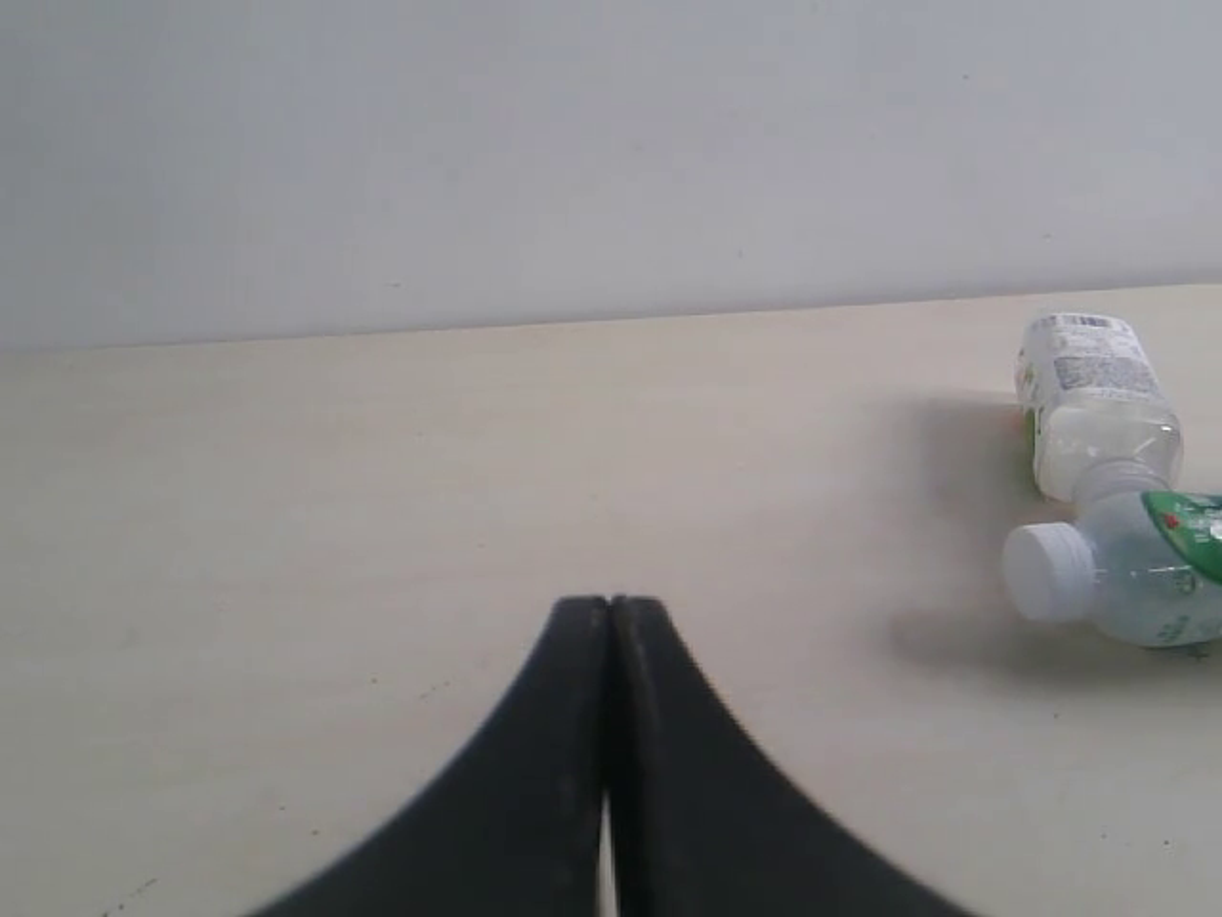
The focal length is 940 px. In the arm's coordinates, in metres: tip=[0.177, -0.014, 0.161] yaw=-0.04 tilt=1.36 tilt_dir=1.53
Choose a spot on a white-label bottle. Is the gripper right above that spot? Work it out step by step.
White-label bottle: pixel (1104, 438)
Where the gripper would land: below the image
Error right in the image ≈ 0.241 m
Error up in the image ≈ 0.301 m
Image right, in the arm's axes = (cos(yaw), sin(yaw)) = (cos(-0.04), sin(-0.04)) = (0.999, -0.040)
Image up, in the arm's axes = (-sin(yaw), cos(yaw)) = (0.040, 0.999)
Move = error right · image right + error up · image up = 0.241 · (0.999, -0.040) + 0.301 · (0.040, 0.999) = (0.253, 0.291) m
Goal = tip + move = (0.177, -0.014) + (0.253, 0.291) = (0.430, 0.277) m
Distance to move = √(0.253² + 0.291²) = 0.386 m
Lined up (within 0.02 m)? 0.386 ≥ 0.02, so no
